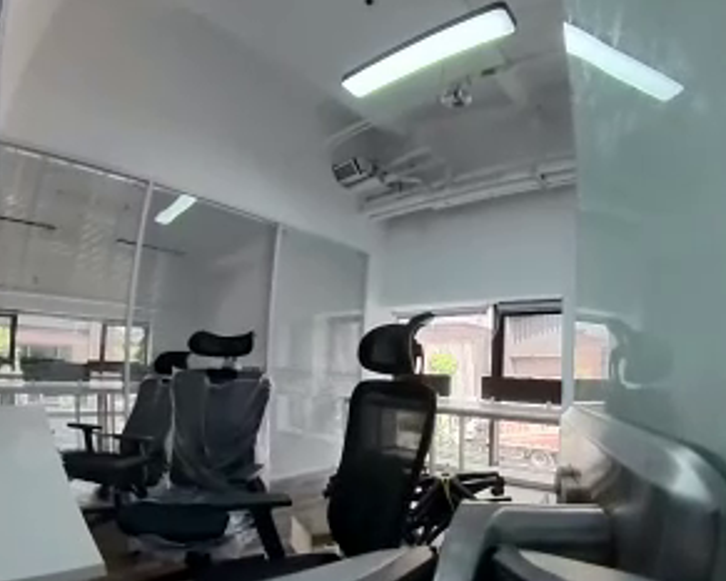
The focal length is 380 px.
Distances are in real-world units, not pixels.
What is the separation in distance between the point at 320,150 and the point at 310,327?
6.430 ft

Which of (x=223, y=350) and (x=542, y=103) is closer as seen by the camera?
(x=223, y=350)

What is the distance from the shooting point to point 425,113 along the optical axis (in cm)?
411.9

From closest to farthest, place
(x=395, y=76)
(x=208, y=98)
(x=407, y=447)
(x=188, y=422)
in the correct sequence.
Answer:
1. (x=407, y=447)
2. (x=188, y=422)
3. (x=395, y=76)
4. (x=208, y=98)

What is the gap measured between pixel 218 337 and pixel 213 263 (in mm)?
1684

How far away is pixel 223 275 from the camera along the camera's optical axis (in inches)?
138.11

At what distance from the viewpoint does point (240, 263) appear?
3.635 m

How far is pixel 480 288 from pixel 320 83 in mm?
2687

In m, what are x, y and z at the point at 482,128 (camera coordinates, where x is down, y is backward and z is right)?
(-1.837, -4.013, 1.234)

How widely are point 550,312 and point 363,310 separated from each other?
2195mm

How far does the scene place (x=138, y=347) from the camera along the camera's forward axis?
9.585 ft

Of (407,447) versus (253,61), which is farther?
(253,61)

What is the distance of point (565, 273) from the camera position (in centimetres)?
323.7

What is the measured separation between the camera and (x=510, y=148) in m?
3.767

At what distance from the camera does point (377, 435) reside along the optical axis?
985 mm

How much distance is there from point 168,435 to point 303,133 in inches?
126.24

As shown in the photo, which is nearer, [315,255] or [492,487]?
[492,487]

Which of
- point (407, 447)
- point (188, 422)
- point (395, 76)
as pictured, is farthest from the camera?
point (395, 76)

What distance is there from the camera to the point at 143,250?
3.045 meters

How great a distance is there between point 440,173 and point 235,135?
81.61 inches

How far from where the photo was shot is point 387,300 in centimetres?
479.0

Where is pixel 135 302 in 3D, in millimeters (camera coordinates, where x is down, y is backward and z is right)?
(47, -2958, -1783)

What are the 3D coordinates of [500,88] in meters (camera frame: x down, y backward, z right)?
(-2.027, -3.440, 1.223)
